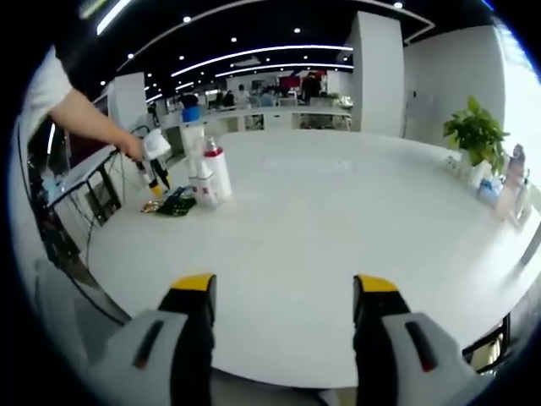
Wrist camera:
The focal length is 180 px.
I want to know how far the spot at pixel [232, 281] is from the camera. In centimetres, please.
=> Maybe 23.2 centimetres.
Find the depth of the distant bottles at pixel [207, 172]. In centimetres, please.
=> Its depth is about 34.9 centimetres.
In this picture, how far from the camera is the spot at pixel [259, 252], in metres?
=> Estimated at 0.279 metres.
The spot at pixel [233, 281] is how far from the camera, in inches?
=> Roughly 9.1 inches from the viewpoint.
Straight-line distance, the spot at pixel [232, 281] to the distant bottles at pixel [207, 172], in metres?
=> Roughly 0.228 metres in a straight line.
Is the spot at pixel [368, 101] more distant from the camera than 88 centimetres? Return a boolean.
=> True
